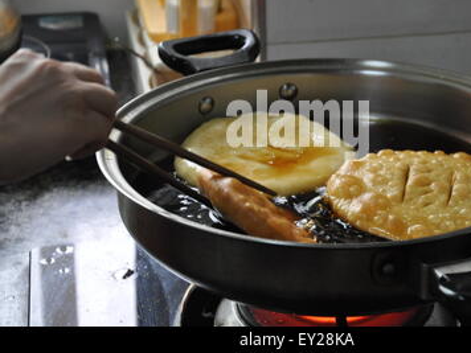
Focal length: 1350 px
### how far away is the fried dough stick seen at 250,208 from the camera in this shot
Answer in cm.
about 93.5 centimetres

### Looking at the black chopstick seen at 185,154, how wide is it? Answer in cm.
about 0.6 centimetres

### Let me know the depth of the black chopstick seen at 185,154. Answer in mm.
about 959 millimetres

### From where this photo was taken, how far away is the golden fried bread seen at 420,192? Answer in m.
about 0.996 metres

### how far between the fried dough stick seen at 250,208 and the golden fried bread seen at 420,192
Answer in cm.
about 13.7 centimetres

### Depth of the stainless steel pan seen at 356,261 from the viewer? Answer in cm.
about 85.2 centimetres

